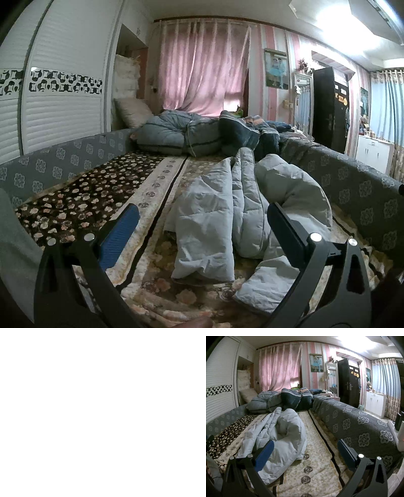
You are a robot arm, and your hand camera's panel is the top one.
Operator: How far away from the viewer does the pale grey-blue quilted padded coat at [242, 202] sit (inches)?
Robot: 18.1 in or so.
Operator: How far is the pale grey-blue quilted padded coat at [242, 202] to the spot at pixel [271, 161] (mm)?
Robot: Approximately 256 mm.
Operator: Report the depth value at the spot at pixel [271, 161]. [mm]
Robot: That's 609 mm.
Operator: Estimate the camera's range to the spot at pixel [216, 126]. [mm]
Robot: Close to 1376 mm.
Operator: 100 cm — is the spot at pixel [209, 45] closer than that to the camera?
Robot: no
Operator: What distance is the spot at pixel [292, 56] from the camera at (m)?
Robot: Close to 1.863 m.
